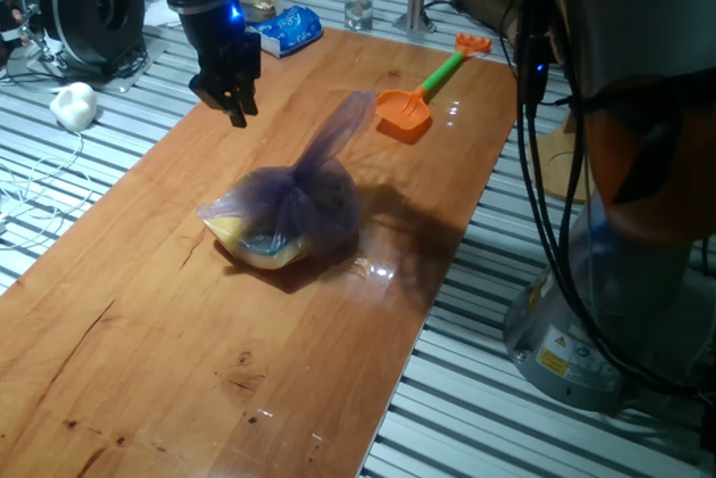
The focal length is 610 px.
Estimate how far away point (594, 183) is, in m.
0.53
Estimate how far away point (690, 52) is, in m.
0.45
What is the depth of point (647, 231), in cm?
50.9
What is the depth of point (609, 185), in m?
0.51
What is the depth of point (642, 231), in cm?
51.1
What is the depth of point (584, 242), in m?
0.68
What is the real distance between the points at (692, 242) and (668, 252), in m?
0.02
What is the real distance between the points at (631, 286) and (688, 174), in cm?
20.8
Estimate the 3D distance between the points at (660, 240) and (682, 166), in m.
0.07
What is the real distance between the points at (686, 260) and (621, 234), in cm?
5.5
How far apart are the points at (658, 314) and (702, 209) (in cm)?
20.6
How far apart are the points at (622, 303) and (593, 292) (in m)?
0.03
